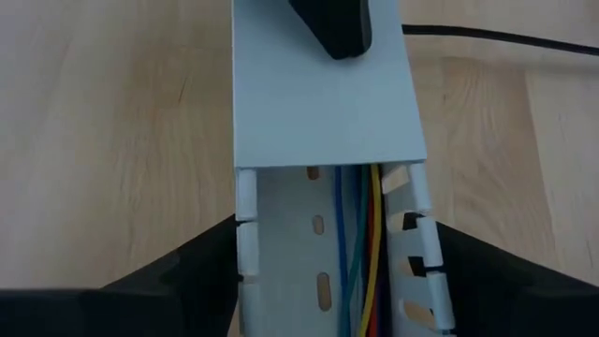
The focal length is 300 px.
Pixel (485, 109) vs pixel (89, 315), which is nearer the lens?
Pixel (89, 315) is closest.
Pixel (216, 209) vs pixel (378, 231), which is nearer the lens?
Pixel (378, 231) is closest.
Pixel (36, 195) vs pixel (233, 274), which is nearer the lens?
Pixel (233, 274) is closest.
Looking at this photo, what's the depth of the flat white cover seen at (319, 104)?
I'd say 0.087 m.
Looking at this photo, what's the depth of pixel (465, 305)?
0.074 m.
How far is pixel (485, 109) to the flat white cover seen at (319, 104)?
approx 0.107 m
